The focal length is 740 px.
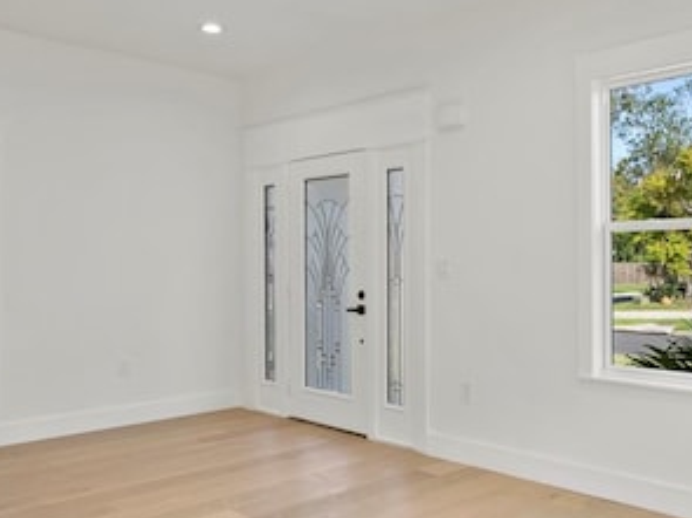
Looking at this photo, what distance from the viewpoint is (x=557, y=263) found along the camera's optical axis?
4.02 m

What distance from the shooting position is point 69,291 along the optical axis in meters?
5.63

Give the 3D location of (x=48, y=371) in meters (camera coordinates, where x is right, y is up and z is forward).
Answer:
(-2.08, -0.80, 5.51)

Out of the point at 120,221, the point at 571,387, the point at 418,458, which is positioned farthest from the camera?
the point at 120,221

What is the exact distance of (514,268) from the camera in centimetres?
425

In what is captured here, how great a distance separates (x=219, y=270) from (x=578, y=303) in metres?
3.42

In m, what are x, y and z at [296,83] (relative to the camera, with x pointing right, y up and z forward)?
(-0.36, 1.37, 5.86)

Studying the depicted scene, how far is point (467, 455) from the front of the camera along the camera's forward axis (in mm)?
4479

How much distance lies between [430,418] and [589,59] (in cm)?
241

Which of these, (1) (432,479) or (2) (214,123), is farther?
(2) (214,123)

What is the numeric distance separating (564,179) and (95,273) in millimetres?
3564

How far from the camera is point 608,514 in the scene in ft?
11.5

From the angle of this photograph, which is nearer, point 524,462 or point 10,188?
point 524,462

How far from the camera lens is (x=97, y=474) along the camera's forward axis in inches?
177

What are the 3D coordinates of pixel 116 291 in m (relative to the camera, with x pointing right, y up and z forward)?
(-1.72, -0.25, 5.85)

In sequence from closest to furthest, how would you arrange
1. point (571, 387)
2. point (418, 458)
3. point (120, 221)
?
point (571, 387)
point (418, 458)
point (120, 221)

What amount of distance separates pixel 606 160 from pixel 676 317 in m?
0.92

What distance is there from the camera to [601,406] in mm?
3795

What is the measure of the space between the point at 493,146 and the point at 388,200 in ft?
3.30

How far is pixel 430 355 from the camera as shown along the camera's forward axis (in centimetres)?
477

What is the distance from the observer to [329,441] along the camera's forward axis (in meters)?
5.16

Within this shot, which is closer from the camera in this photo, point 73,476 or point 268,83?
point 73,476

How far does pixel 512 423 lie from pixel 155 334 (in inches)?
121
